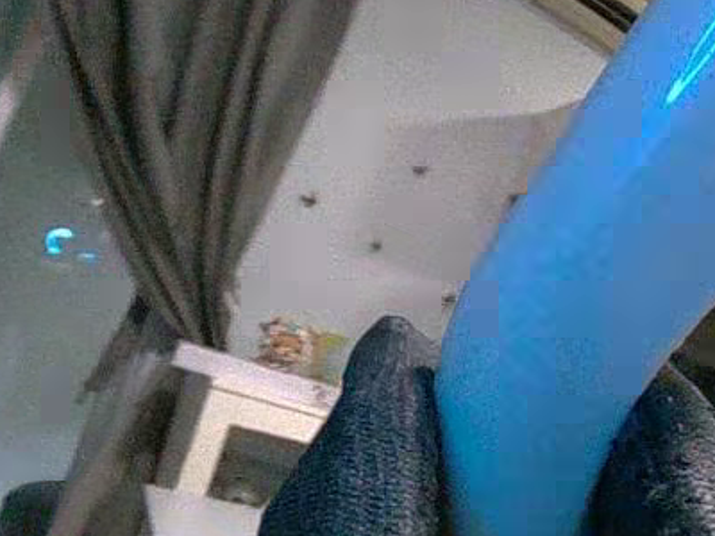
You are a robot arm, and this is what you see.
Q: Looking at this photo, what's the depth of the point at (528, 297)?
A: about 6.8 cm
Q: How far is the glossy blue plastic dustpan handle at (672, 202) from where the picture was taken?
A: about 6.4 cm
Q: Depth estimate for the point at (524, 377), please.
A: about 6.9 cm
